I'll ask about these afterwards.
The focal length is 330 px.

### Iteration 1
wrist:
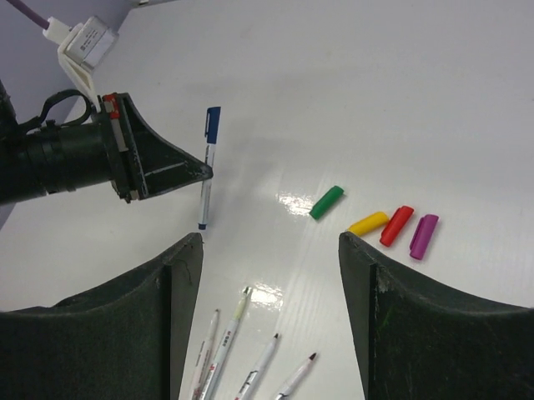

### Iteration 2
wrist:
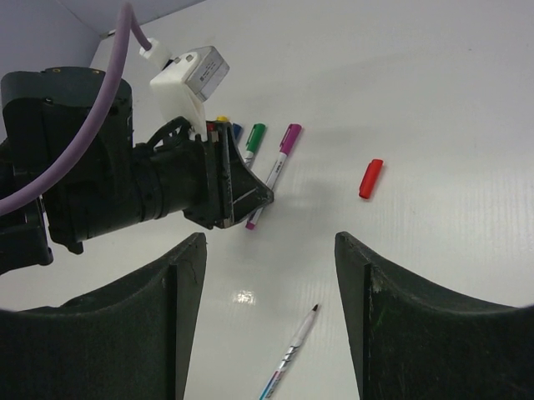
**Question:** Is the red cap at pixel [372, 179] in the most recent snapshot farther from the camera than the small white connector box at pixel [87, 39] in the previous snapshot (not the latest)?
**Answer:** Yes


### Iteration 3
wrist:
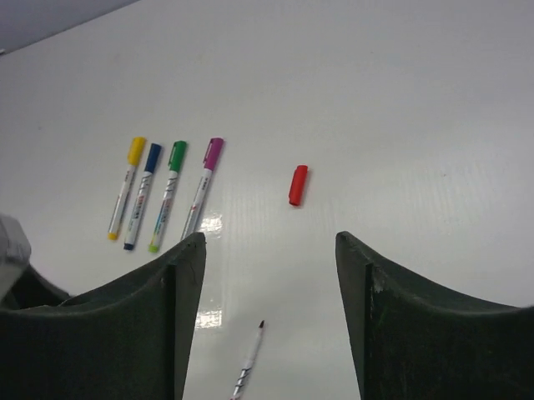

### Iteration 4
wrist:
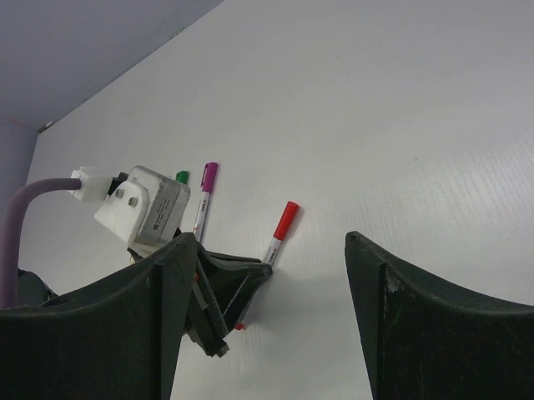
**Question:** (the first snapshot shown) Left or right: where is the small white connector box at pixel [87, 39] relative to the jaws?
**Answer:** left

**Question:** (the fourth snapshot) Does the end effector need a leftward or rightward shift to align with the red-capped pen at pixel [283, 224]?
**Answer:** right

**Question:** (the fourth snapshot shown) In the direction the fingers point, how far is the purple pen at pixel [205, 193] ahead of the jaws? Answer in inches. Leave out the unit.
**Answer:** 7.5

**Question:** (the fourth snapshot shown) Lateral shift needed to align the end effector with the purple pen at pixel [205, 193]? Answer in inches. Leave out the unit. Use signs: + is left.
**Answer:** 3.3

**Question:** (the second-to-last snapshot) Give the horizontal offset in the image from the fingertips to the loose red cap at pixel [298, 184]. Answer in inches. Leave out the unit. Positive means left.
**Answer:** -1.1

